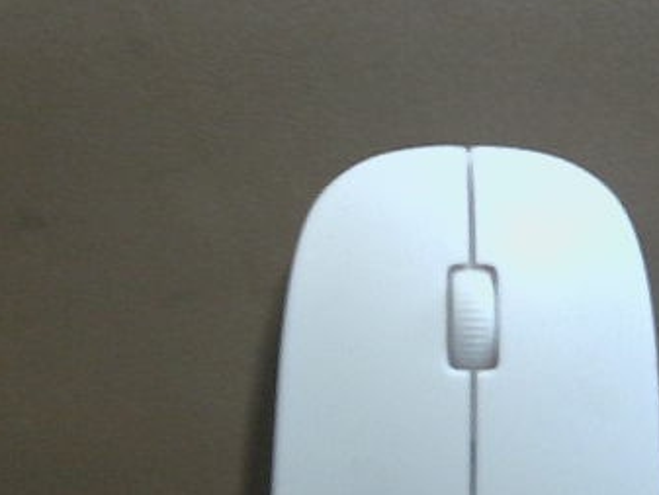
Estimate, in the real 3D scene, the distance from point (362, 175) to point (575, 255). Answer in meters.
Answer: Just about 0.035 m.
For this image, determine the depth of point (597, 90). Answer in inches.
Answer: Around 6.0 in.
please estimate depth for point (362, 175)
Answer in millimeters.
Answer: Depth: 143 mm.
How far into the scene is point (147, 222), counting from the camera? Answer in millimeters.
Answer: The depth is 159 mm.
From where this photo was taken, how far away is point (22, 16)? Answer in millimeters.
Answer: Looks like 160 mm.
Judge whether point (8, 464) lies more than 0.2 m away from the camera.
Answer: No.
